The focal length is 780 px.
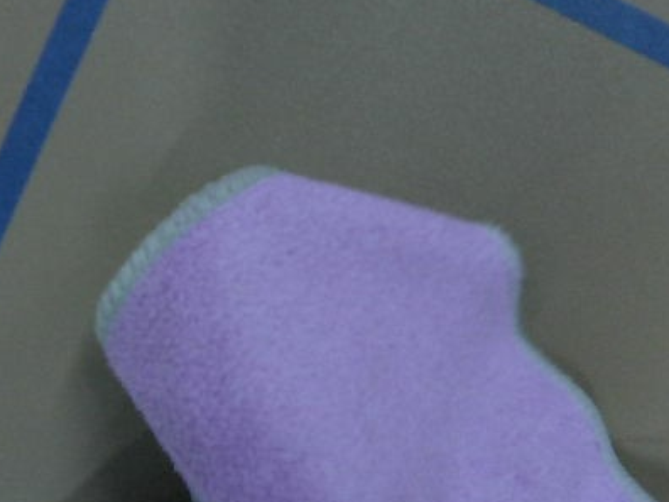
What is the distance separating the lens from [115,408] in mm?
213

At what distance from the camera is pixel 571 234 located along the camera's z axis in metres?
0.215

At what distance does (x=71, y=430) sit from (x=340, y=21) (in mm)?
132

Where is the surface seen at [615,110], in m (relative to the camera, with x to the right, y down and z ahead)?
(0.075, -0.037, 0.211)

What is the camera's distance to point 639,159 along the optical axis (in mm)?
213

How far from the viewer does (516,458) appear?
8.06 inches

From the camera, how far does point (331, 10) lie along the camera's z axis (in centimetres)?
20.4

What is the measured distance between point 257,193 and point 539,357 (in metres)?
0.090

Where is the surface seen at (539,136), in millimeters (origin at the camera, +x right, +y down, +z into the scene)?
(55, -31, 211)

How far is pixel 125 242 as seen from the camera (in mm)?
207

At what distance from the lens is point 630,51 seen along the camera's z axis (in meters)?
0.210

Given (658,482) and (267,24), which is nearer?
(267,24)

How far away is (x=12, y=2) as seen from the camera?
19.8 centimetres

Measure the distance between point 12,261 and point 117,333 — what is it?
0.047m

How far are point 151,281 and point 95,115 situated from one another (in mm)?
54

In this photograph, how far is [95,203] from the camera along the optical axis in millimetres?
205

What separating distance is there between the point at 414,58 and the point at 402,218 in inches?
1.72

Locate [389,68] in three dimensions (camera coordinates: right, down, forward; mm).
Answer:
(14, -48, 206)

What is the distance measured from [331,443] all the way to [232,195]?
62 mm

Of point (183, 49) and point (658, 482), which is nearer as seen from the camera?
point (183, 49)
